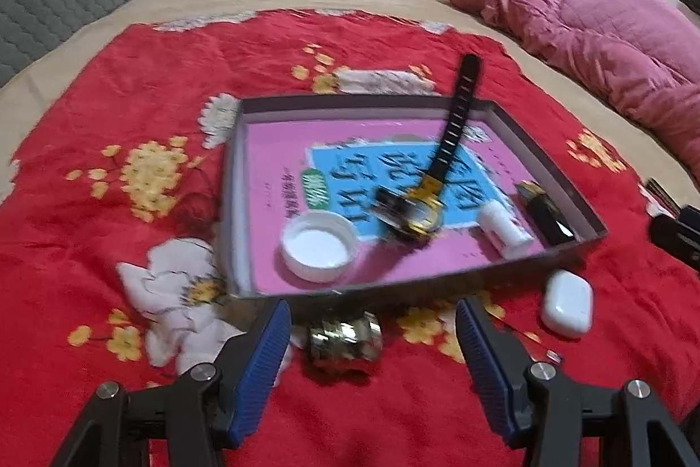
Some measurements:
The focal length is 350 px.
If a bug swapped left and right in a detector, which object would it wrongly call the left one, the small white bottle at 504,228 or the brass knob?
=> The small white bottle.
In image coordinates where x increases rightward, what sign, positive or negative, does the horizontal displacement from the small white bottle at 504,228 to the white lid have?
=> Negative.
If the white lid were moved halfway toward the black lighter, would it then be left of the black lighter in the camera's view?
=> Yes.
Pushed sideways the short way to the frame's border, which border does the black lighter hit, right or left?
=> Right.
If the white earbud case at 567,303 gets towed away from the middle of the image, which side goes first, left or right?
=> Right.
